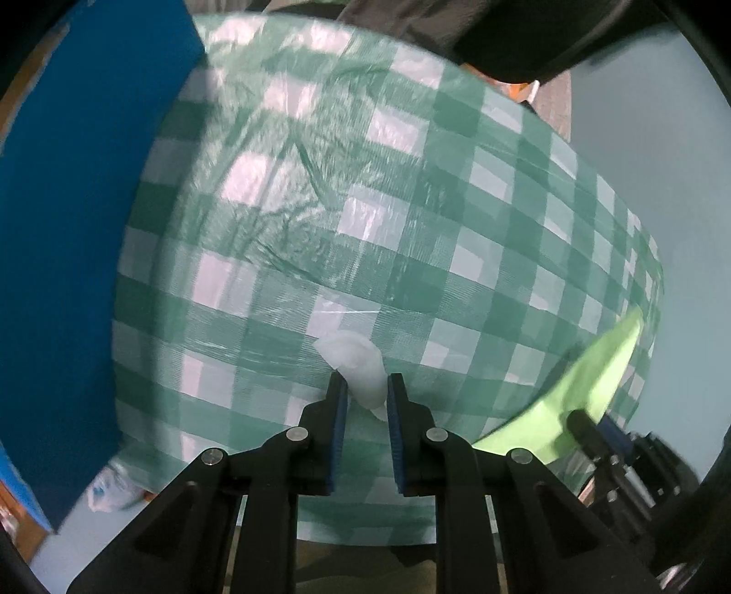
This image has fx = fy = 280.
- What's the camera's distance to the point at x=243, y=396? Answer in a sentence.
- I'd say 15.0 cm.
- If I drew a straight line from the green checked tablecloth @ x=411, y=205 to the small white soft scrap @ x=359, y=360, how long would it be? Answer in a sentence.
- I get 9.2 cm.
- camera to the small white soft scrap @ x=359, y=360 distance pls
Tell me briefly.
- Looks like 15.3 cm.
